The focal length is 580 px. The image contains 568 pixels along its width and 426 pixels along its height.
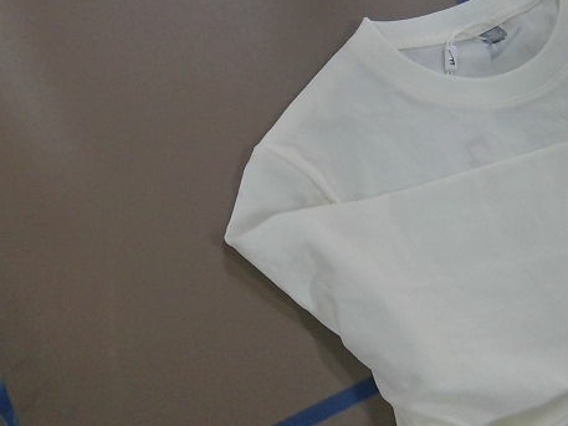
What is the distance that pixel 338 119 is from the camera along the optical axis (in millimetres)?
396

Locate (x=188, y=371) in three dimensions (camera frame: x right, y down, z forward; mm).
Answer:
(-55, 92, 332)

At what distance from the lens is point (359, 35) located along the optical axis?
418mm

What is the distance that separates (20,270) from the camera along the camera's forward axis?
1.099ft

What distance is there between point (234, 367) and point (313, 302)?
6.1 cm

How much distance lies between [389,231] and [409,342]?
7.0 cm

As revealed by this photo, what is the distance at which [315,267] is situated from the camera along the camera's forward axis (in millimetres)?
360

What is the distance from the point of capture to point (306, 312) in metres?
0.354

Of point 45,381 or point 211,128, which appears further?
point 211,128

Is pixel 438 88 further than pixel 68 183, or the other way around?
pixel 438 88

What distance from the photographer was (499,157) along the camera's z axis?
405 mm

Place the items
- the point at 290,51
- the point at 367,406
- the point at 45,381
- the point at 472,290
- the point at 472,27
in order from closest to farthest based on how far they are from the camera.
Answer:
the point at 45,381, the point at 367,406, the point at 472,290, the point at 290,51, the point at 472,27

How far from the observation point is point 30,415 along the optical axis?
1.024ft

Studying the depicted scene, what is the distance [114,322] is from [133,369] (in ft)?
0.097

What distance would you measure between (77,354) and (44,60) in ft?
0.649

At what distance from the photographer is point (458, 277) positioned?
371mm

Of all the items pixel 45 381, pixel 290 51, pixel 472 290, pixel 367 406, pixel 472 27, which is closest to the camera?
pixel 45 381

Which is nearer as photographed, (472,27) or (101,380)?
(101,380)

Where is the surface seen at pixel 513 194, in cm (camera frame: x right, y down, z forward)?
(15.2, -1.2, 39.7)

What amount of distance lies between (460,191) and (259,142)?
13.7cm

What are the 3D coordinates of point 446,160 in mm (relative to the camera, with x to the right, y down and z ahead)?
(109, -35, 398)

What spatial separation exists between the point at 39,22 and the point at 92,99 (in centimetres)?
7.1

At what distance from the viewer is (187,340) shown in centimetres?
33.7
